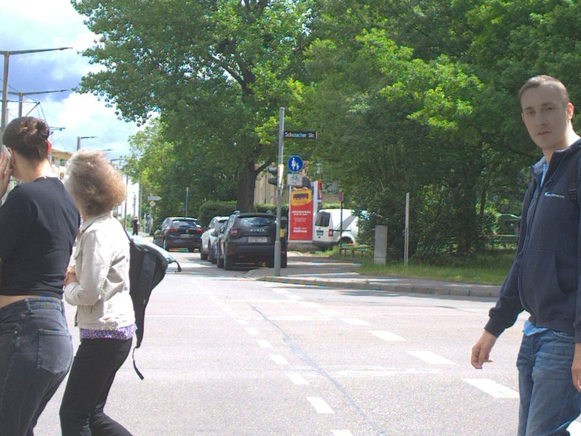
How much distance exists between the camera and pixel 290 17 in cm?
7977

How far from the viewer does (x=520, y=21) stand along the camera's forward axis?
142 ft

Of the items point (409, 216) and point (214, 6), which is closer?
point (409, 216)

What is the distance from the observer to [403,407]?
13.1m

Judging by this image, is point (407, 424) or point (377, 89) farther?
point (377, 89)

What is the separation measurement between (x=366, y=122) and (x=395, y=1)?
6073mm

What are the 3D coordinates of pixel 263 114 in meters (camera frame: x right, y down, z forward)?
(-1.22, -4.67, 79.89)

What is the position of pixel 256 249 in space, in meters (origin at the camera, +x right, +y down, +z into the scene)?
(-0.98, 0.89, 50.03)

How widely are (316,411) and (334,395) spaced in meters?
1.15

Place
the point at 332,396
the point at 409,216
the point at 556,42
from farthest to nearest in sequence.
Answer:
the point at 409,216
the point at 556,42
the point at 332,396

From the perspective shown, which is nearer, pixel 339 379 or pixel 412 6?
pixel 339 379

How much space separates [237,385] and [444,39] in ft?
115

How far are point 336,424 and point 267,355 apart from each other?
219 inches

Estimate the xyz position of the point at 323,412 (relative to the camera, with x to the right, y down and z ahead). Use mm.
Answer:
(237, 1370, 12500)

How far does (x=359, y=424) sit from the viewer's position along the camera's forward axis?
472 inches

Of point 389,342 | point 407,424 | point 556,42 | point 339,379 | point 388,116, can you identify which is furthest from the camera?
point 388,116

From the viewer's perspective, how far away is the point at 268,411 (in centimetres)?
1260

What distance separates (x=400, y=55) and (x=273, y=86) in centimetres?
3730

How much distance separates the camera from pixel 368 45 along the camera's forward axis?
172ft

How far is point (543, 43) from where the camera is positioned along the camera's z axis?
41624 millimetres

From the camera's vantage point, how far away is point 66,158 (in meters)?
6.43

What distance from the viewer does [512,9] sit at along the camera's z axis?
43490mm

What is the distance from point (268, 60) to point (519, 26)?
120 ft
